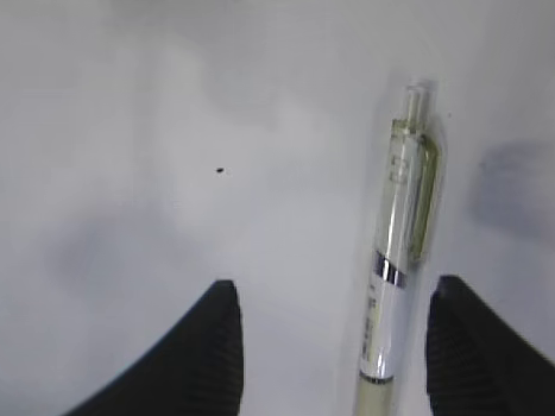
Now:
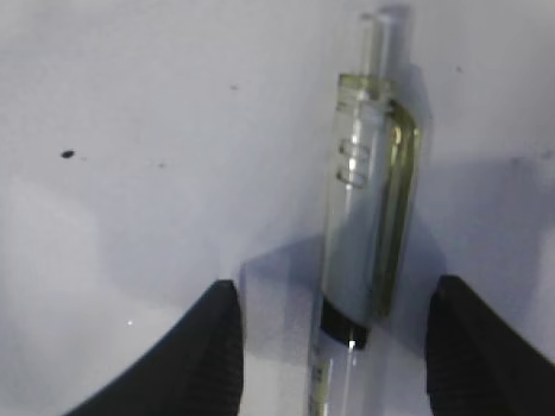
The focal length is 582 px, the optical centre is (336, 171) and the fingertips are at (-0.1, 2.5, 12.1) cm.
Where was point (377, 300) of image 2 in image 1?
[411, 257]
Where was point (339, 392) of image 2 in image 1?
[386, 316]
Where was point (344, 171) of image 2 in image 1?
[394, 175]
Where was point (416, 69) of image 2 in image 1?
[437, 118]
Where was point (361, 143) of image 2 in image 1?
[405, 158]
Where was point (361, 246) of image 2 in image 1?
[403, 220]
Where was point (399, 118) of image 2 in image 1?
[428, 145]
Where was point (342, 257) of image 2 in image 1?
[391, 226]
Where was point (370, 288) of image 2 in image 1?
[408, 248]
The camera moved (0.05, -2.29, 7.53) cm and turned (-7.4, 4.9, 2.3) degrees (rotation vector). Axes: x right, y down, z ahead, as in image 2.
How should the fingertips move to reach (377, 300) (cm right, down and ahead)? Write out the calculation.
Match in image 1: (411, 257)
Lens distortion: small
With the camera's turn undone = (411, 257) rotated by (7.4, -4.9, -2.3) degrees = (362, 179)
Shift in y = 179 - 300 = -121 px
Pixels from centre = 179 - 171 = 8 px
Depth = (focal length * move down - pixels from centre * move ahead) / shift = (582 * (-2.29) - 8 * 7.53) / (-121) = (-1332.78 - 60.24) / (-121) = -1393.02 / (-121) = 11.5 cm
Right of the camera = (x - centre x) * depth / focal length = (377 - 336) * 11.5 / 582 = 0.8 cm
Down from the camera = (y - centre y) * depth / focal length = (300 - 171) * 11.5 / 582 = 2.5 cm
From the fingertips = (right, down, depth) - fingertips = (0.8, 2.5, 11.5) - (-0.1, 2.5, 12.1) = (0.9, 0.0, -0.6) cm
Would closing now pinch that exact spot? yes
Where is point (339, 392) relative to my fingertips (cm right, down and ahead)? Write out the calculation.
Match in image 1: (386, 316)
Lens distortion: small
With the camera's turn undone = (386, 316) rotated by (7.4, -4.9, -2.3) degrees = (340, 237)
Shift in y = 237 - 392 = -155 px
Pixels from centre = 237 - 171 = 66 px
Depth = (focal length * move down - pixels from centre * move ahead) / shift = (582 * (-2.29) - 66 * 7.53) / (-155) = (-1332.78 - 496.98) / (-155) = -1829.76 / (-155) = 11.8 cm
Right of the camera = (x - centre x) * depth / focal length = (339 - 336) * 11.8 / 582 = 0.1 cm
Down from the camera = (y - centre y) * depth / focal length = (392 - 171) * 11.8 / 582 = 4.5 cm
From the fingertips = (right, down, depth) - fingertips = (0.1, 4.5, 11.8) - (-0.1, 2.5, 12.1) = (0.2, 2.0, -0.3) cm
Would closing now pinch that exact spot? maybe
